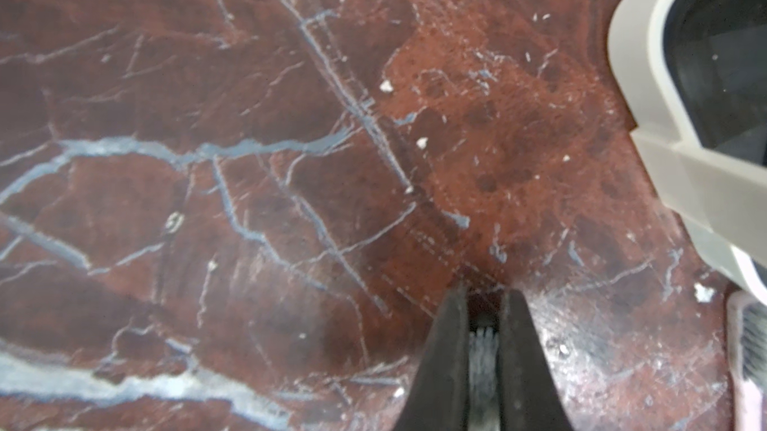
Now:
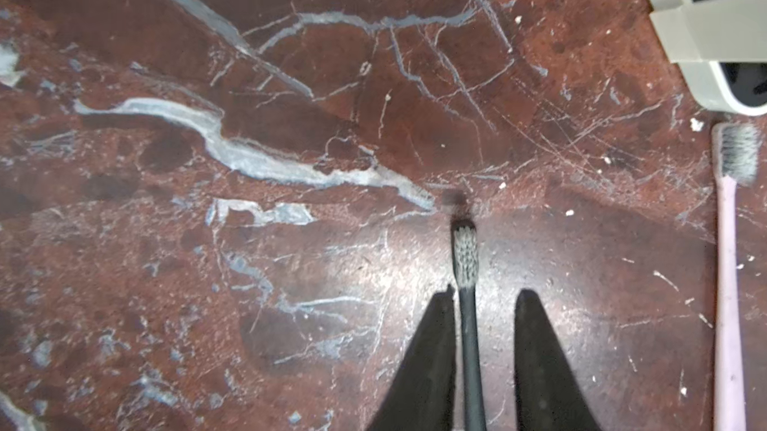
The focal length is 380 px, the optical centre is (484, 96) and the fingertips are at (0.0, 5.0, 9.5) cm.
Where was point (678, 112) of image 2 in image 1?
[676, 276]
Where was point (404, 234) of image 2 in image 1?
out of view
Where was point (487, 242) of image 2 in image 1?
out of view
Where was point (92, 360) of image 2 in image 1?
out of view
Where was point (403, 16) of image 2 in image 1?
[234, 142]
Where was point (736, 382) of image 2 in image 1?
out of view
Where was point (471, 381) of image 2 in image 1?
out of view
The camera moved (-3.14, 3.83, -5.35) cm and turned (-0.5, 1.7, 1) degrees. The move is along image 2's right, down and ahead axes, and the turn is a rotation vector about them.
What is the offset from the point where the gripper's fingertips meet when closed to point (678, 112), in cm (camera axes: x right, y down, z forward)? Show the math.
In image 1: (676, 276)
Lens distortion: small
Without the rotation = (676, 276) rotated by (0.5, -1.7, -1) degrees = (664, 266)
Parallax in y = 266 - 112 = 154 px
Pixels from centre = 266 - 96 = 170 px
Depth = (focal length * move down - pixels from centre * move ahead) / parallax = (380 * 3.83 - 170 * (-5.35)) / 154 = (1455.4 - (-909.5)) / 154 = 2364.9 / 154 = 15.4 cm
Right of the camera = (x - centre x) * depth / focal length = (678 - 484) * 15.4 / 380 = 7.9 cm
Down from the camera = (y - centre y) * depth / focal length = (112 - 96) * 15.4 / 380 = 0.6 cm
From the fingertips = (right, down, depth) - fingertips = (7.9, 0.6, 15.4) - (0.0, 5.0, 9.5) = (7.9, -4.4, 5.9) cm
Between the fingers? no
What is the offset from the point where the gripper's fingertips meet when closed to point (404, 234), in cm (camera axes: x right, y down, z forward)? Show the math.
In image 1: out of view, so can't triangulate
Depth by eye ≈ 14.8 cm
Right of the camera ≈ -3.1 cm
Down from the camera ≈ 5.0 cm
From the fingertips = (right, down, depth) - fingertips = (-3.1, 5.0, 14.8) - (0.0, 5.0, 9.5) = (-3.1, 0.0, 5.3) cm
Between the fingers? no
